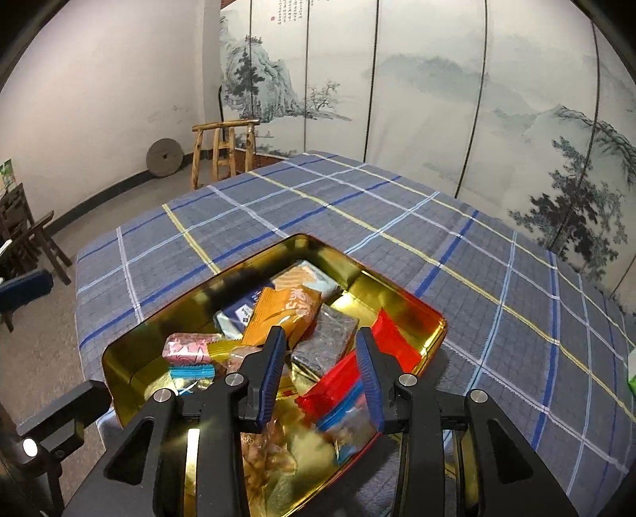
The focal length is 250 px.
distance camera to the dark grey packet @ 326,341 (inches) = 7.3
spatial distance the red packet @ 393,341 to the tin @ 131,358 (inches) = 8.9
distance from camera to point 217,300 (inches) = 8.3
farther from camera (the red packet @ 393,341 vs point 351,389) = red packet @ 393,341
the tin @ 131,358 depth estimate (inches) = 6.2
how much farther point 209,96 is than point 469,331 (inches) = 78.1
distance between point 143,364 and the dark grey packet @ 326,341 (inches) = 6.7
